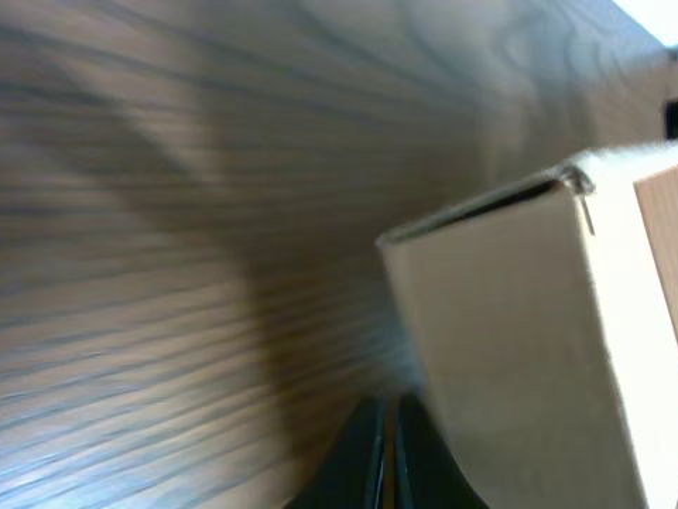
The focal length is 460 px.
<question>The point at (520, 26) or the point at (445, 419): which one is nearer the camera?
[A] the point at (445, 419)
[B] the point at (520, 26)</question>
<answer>A</answer>
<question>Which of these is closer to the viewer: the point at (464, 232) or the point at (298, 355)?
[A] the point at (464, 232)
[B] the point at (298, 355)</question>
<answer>A</answer>
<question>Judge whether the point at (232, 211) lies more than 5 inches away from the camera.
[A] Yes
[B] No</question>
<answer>A</answer>
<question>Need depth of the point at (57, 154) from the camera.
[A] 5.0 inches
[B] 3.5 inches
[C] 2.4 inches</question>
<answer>A</answer>
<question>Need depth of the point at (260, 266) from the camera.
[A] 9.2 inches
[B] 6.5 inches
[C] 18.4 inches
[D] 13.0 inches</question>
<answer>B</answer>
